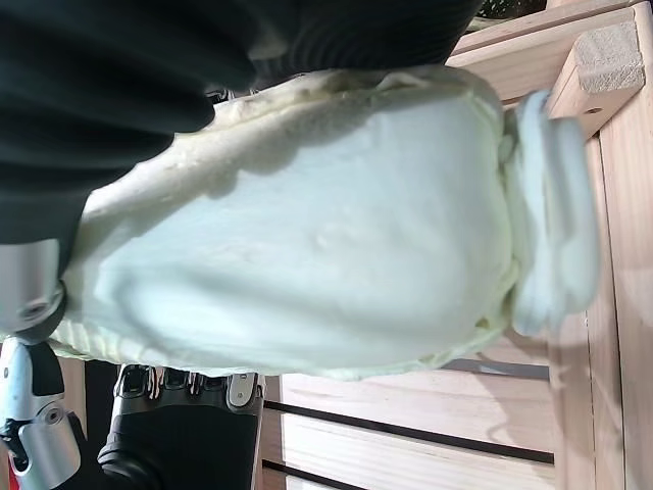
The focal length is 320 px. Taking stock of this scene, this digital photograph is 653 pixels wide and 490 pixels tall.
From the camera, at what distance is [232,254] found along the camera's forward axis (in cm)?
10.2

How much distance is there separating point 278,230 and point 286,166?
1.9 cm

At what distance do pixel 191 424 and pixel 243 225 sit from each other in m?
0.101

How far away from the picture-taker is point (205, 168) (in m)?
0.091

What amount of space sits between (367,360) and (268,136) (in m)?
0.076

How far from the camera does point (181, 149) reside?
3.51 inches

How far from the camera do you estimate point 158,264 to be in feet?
0.346

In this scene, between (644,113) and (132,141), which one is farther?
(644,113)

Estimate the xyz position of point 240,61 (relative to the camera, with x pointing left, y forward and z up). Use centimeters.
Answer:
(1.2, 5.7, 3.5)

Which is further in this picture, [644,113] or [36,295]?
[644,113]

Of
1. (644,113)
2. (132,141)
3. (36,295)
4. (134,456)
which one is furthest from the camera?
(644,113)

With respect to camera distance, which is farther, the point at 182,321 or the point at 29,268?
the point at 182,321

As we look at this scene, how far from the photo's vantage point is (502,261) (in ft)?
0.328

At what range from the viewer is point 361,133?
0.086 metres

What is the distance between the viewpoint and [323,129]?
0.087 metres

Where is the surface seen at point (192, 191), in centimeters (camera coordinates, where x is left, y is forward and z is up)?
(3.5, 9.5, 2.0)

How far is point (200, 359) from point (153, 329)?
1.9 cm

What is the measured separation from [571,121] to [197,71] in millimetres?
93

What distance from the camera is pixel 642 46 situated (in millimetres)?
188

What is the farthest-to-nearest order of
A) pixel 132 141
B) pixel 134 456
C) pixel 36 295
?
pixel 134 456 > pixel 36 295 > pixel 132 141

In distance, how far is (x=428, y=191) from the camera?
94 millimetres

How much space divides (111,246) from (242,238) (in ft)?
0.135

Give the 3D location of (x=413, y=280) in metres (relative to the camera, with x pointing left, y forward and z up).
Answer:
(-0.031, 0.097, -0.006)
